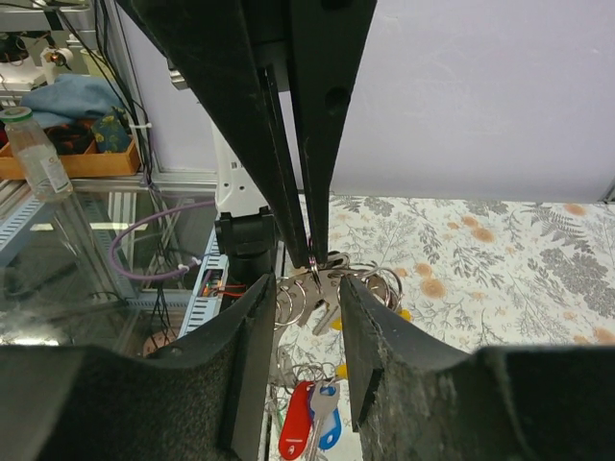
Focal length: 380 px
Pixel (240, 43) and pixel (346, 128) differ in depth, and the closer of them is pixel (240, 43).
Pixel (346, 128) lies at a distance from pixel (86, 230) of about 20.4in.
Comparing how far pixel (86, 230) and pixel (187, 18) are from the camera, the nearer is pixel (187, 18).
Depth-wise, pixel (128, 146) exceeds pixel (118, 376) by 30.3in.
